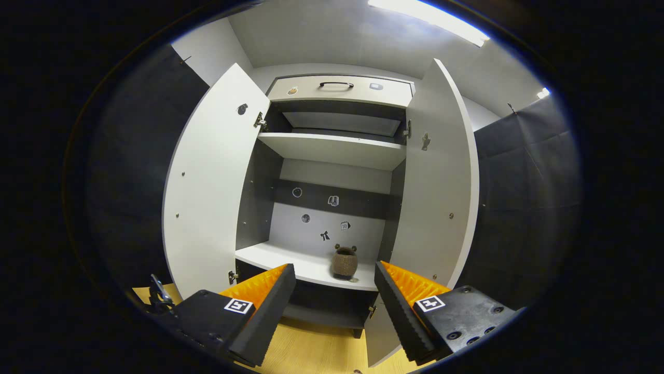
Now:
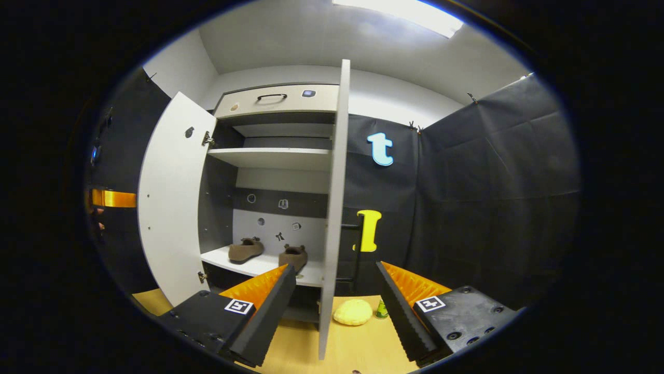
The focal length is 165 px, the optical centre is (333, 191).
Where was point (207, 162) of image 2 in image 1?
[256, 145]
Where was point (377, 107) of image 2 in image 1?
hidden
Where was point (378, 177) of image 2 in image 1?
hidden
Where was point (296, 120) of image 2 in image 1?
[361, 112]
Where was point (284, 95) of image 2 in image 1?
[350, 85]
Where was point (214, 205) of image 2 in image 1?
[256, 196]
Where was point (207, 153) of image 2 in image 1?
[257, 136]
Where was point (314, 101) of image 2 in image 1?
[382, 94]
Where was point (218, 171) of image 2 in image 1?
[265, 158]
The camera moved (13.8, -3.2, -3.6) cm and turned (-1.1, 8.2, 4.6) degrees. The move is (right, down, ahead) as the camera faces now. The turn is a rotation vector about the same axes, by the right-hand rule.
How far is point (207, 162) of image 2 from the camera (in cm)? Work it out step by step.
Same point in image 1: (256, 145)
Lens distortion: too large to triangulate
Estimated depth ≈ 48.9 cm
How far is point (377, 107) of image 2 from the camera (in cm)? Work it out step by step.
Same point in image 1: hidden, so can't triangulate
Estimated depth ≈ 124.8 cm
